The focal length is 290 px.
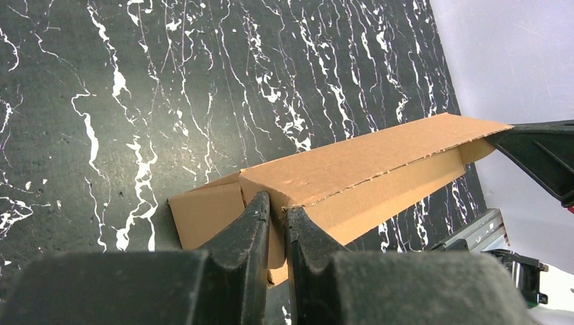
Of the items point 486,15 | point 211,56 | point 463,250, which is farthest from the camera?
point 486,15

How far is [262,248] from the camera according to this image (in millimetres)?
97

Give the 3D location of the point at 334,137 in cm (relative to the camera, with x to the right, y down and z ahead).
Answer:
(8.4, -4.5, 46.4)

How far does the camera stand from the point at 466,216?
643 mm

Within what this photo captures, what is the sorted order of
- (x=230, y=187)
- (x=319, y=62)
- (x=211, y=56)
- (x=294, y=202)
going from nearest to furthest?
(x=294, y=202) → (x=230, y=187) → (x=211, y=56) → (x=319, y=62)

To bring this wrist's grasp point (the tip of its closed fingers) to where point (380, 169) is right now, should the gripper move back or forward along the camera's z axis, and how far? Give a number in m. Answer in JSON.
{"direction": "forward", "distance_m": 0.023}

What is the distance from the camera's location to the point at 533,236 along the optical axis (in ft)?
2.202

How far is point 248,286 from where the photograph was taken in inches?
2.50

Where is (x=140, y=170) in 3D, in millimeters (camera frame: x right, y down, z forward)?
(-148, 6, 305)

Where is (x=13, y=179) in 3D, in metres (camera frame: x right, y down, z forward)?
(-0.232, 0.012, 0.251)

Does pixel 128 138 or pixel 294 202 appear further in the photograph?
pixel 128 138

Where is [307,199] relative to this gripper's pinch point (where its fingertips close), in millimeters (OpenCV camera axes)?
(14, -2, -15)

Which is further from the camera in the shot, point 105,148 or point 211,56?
point 211,56

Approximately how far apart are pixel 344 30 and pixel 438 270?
1.827ft

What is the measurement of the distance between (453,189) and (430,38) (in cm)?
35.3

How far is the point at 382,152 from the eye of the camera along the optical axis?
20.0 cm

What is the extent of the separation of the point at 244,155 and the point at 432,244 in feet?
1.376

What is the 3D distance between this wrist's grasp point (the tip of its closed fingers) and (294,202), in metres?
0.019

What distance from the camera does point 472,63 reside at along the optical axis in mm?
694

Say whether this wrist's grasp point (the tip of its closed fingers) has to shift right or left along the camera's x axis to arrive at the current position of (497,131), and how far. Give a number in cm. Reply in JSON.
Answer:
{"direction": "right", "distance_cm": 19.2}

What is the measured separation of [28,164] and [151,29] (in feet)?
0.624

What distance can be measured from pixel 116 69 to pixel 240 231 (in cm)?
29.4

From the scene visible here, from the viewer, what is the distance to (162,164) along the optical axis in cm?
31.8

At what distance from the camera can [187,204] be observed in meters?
0.269

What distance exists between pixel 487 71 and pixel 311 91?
496mm

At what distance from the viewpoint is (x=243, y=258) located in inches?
2.78

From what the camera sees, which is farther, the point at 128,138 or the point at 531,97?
the point at 531,97
